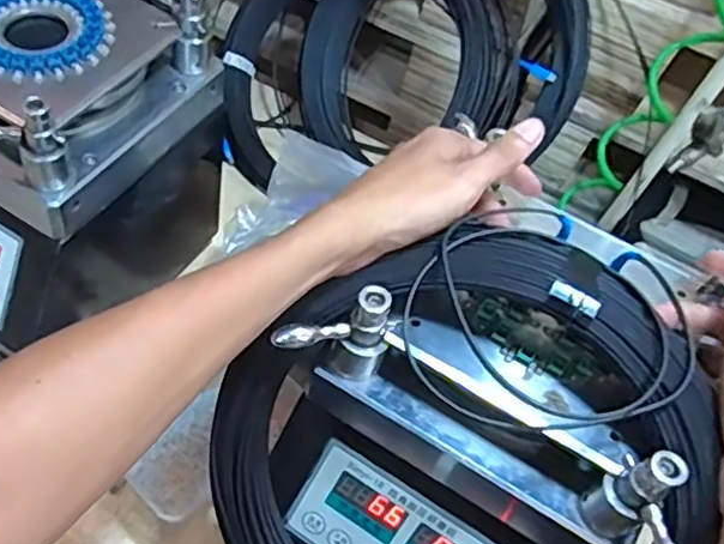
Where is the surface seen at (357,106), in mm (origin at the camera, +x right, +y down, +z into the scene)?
(-14, -234, 1098)

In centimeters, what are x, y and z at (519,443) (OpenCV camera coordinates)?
(9.6, 10.8, 45.1)

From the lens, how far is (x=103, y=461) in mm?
297

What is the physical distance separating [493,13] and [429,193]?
486mm

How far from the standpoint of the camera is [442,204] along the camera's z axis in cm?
43.0

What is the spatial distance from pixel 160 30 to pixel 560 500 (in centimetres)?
46.4

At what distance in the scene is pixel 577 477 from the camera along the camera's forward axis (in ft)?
1.479

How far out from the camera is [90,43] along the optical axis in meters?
0.556

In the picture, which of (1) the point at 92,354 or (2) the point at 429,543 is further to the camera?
(2) the point at 429,543

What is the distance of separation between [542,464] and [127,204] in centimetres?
47.3

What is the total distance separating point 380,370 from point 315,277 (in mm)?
92

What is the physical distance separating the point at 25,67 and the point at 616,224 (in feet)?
2.227

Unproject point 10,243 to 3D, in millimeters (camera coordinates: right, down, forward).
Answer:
(-281, -23, 543)

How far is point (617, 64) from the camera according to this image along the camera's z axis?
903 millimetres

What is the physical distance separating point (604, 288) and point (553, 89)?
0.443 metres

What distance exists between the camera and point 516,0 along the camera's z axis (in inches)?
36.18

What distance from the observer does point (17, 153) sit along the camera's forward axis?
504mm

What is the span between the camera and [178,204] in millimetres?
762

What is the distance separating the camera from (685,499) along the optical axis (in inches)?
15.86

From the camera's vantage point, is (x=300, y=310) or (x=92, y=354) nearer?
(x=92, y=354)
